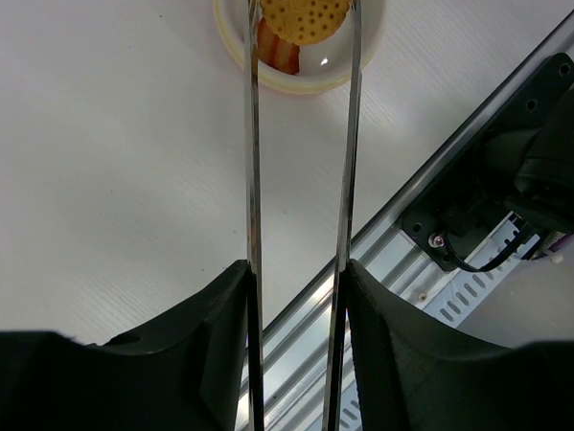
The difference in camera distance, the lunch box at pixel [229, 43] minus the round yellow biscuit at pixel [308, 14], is 48mm.
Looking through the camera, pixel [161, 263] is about 308mm away.
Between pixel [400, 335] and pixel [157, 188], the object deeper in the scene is pixel [157, 188].
